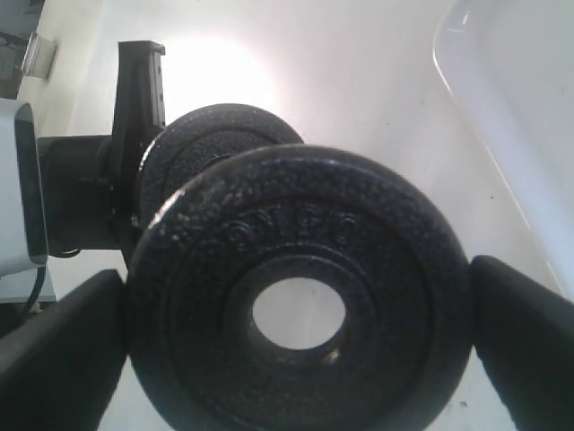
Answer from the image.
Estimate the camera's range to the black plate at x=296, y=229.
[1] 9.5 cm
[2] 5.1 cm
[1] 9.5 cm
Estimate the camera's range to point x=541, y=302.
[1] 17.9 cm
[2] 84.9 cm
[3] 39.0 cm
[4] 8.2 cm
[4] 8.2 cm
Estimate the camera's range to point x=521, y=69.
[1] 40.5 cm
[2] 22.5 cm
[2] 22.5 cm
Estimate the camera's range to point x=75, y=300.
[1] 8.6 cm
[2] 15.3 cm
[1] 8.6 cm
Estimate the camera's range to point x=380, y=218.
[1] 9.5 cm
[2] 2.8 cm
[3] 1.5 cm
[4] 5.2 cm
[1] 9.5 cm
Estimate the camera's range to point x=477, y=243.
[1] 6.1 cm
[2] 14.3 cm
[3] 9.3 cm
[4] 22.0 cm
[4] 22.0 cm
